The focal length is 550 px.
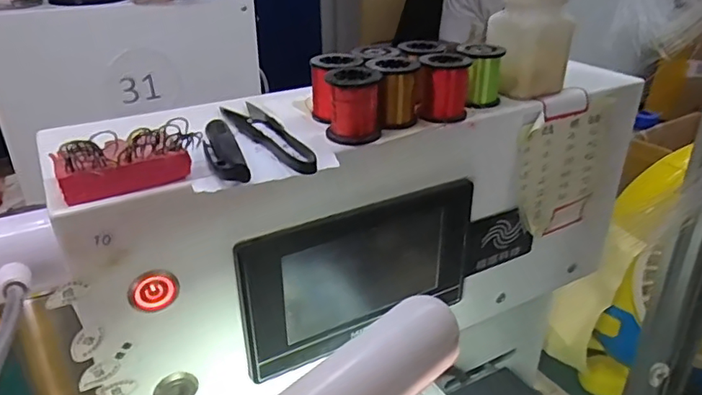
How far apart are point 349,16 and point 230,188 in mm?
2250

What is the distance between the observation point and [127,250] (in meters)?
0.226

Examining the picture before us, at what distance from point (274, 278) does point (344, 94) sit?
9.4 cm

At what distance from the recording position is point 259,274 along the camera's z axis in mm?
256

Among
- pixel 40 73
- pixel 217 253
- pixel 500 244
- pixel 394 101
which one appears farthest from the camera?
pixel 40 73

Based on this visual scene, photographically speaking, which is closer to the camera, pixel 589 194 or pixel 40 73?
pixel 589 194

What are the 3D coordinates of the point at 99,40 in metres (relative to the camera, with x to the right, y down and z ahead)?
(-0.322, -0.201, 0.697)

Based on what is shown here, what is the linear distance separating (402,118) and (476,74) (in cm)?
5.4

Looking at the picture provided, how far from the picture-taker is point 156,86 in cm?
74.6

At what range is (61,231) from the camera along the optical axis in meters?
0.207

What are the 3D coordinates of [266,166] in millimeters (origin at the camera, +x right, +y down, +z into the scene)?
(-38, -14, 242)

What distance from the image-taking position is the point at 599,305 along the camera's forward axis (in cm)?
48.9

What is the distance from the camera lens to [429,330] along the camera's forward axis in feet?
0.541

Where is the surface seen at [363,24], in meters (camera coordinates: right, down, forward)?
(0.053, -0.724, 2.277)

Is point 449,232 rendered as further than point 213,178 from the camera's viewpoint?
Yes

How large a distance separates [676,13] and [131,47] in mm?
615

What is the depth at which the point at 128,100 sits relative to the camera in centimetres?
74.3

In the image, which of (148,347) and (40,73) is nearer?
(148,347)

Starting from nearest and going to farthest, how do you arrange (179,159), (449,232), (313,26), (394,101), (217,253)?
(179,159) < (217,253) < (394,101) < (449,232) < (313,26)

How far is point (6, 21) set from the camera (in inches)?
25.47

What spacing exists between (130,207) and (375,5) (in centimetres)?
213.7

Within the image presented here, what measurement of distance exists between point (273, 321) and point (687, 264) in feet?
0.775

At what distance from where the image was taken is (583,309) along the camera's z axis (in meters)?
0.502
